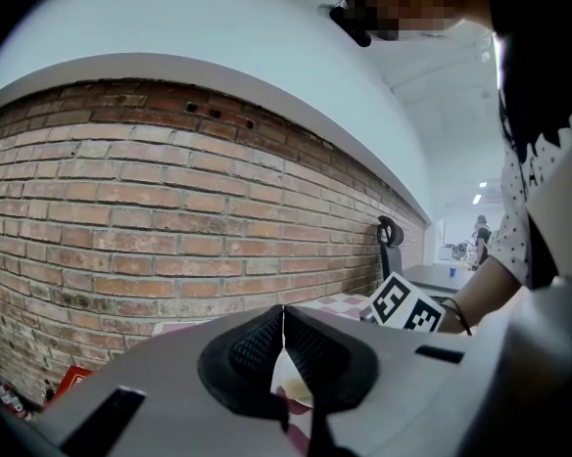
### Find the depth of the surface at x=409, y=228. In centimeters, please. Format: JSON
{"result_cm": 139.9}

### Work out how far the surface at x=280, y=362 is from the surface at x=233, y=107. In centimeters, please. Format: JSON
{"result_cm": 73.2}

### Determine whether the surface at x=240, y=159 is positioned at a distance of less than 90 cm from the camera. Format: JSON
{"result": true}

